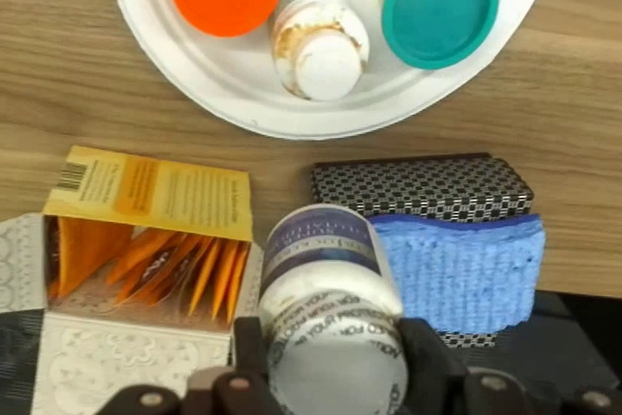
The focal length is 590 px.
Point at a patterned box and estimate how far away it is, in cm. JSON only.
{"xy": [418, 187], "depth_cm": 32.7}
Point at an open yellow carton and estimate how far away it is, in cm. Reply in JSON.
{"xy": [152, 192], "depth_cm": 33.2}
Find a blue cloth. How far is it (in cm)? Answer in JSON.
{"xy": [456, 275], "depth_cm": 31.6}
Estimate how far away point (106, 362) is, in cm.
33.2
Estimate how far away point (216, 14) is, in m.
0.27
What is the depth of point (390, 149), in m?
0.36
